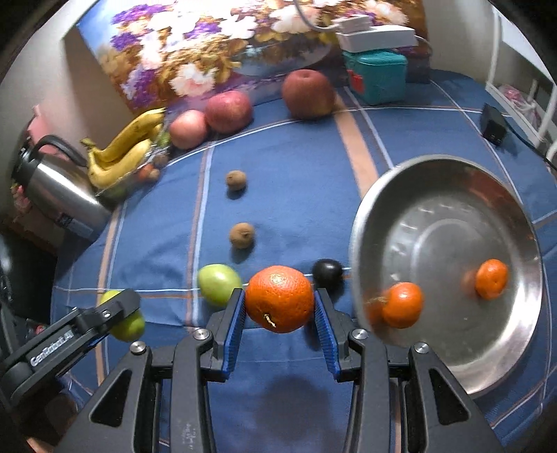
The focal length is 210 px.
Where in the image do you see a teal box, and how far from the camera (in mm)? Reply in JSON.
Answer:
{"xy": [378, 75], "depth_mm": 206}

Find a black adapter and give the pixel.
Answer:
(493, 124)

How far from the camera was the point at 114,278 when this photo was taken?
0.273 m

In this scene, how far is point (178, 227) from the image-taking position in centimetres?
26.5

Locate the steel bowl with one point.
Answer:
(449, 359)

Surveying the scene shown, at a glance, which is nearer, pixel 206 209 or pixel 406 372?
pixel 406 372

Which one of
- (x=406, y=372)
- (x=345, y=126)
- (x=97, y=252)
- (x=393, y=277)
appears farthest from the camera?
(x=97, y=252)

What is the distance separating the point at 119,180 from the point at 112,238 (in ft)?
0.366

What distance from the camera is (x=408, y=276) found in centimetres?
16.6

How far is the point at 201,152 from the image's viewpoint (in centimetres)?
31.3

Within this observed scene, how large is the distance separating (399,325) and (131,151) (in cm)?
43.2

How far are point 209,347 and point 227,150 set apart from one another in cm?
28.7

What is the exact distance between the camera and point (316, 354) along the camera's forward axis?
164 mm

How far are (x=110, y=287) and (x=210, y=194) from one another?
0.235 meters

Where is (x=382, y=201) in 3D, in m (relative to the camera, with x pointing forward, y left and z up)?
(0.173, -0.094, 0.034)

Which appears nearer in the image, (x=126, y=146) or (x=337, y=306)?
(x=337, y=306)

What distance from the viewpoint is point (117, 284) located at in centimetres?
26.5

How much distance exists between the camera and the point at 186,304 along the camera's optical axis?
0.715 ft

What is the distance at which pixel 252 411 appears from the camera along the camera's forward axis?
15.4 cm

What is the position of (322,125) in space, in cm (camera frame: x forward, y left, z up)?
(26.0, -6.2, 15.7)
